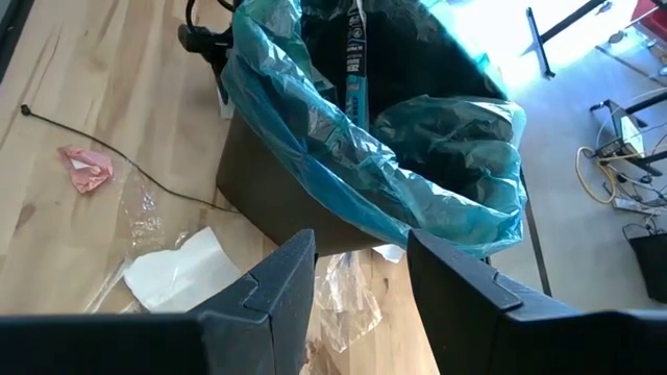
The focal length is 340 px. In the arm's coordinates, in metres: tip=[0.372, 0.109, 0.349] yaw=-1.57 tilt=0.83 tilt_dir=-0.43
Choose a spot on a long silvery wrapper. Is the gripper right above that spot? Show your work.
Long silvery wrapper: at (354, 52)
Going straight down, the gripper lands at: (219, 301)
Error right in the picture ~ 0.053 m
Error up in the picture ~ 0.186 m
Picture right, in the arm's axes = (cos(yaw), sin(yaw)) = (cos(-1.57), sin(-1.57)) = (0.001, -1.000)
Picture up, in the arm's axes = (-sin(yaw), cos(yaw)) = (1.000, 0.001)
Move = error right * picture right + error up * picture up = 0.053 * (0.001, -1.000) + 0.186 * (1.000, 0.001) = (0.186, -0.053) m
Target = tip + move = (0.372, 0.109) + (0.186, -0.053) = (0.558, 0.056) m
Distance to move = sqrt(0.186**2 + (-0.053)**2) = 0.193 m
Lined up (within 0.02 m)? 0.193 >= 0.02, so no
